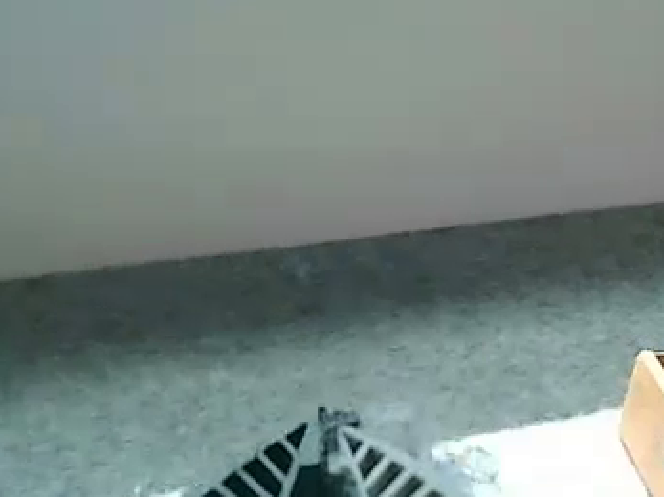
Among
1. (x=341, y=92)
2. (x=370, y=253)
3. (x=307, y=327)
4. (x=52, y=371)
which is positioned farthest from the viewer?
(x=370, y=253)

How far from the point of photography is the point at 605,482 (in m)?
0.376

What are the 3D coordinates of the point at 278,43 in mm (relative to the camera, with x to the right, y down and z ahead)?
(-29, -112, 481)

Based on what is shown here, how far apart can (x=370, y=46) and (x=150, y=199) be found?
154 mm

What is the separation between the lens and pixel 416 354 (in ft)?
1.490

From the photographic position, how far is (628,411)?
39.0cm

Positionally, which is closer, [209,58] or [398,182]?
[209,58]

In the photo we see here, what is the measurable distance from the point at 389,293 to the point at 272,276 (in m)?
0.071

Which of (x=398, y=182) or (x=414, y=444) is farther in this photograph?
(x=398, y=182)

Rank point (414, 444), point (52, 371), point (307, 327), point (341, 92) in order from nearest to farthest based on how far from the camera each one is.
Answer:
point (414, 444) < point (52, 371) < point (307, 327) < point (341, 92)

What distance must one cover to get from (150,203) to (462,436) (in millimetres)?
230

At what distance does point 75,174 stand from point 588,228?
325mm

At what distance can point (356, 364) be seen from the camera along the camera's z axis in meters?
0.447

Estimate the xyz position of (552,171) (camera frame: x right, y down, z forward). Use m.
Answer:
(0.146, -0.052, 0.571)

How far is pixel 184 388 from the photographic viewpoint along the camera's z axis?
42.9 cm

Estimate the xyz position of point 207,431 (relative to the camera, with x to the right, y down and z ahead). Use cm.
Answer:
(-5.8, 8.6, 40.4)

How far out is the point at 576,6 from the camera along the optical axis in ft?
1.689

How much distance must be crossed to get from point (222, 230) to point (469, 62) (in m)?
0.179

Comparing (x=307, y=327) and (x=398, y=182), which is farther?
(x=398, y=182)

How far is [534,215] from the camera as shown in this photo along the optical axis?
0.585m

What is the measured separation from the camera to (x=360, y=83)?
50.4cm

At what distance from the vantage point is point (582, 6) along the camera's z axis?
0.517 meters

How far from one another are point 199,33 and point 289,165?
0.306ft
